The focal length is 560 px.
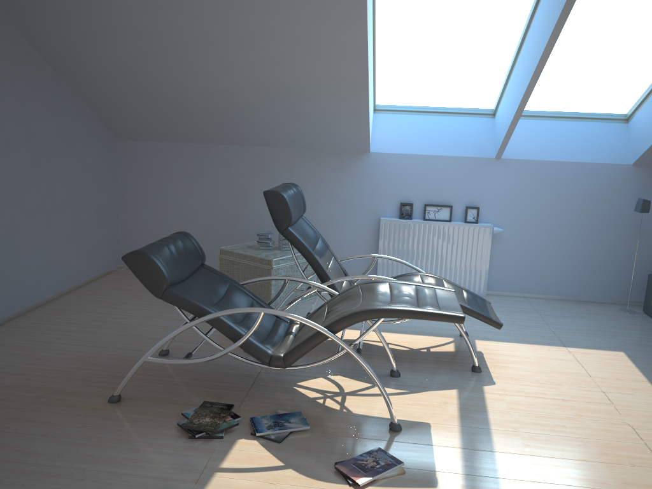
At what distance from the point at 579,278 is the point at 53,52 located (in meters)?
5.65

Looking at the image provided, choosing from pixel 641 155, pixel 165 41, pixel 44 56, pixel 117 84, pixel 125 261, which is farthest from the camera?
pixel 641 155

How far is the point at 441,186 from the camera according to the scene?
613 centimetres

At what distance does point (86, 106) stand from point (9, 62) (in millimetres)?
1186

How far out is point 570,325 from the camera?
5.34 m

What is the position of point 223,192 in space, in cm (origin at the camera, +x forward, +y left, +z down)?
(643, 116, -59)

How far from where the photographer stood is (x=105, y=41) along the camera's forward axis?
4670 mm

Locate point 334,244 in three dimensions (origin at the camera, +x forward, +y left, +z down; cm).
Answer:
(639, -10, 0)

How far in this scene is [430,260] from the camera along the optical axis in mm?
6165

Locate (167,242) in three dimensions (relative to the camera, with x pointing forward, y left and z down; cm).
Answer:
(363, 102, -1)

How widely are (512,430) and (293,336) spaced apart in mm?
1467

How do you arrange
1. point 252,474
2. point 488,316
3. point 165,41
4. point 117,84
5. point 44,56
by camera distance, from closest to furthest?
point 252,474 → point 488,316 → point 165,41 → point 44,56 → point 117,84

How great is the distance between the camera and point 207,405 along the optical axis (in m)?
3.35

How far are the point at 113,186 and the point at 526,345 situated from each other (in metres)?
4.69

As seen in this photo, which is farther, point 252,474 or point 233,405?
point 233,405

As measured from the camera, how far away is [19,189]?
15.8 ft

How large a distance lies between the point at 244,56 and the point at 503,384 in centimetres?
327

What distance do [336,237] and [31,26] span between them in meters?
3.51

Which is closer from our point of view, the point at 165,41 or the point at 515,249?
the point at 165,41

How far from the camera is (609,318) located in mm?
5598

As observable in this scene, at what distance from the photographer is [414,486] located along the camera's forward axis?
2.75m

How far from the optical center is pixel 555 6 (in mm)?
4011

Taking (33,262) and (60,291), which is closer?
(33,262)
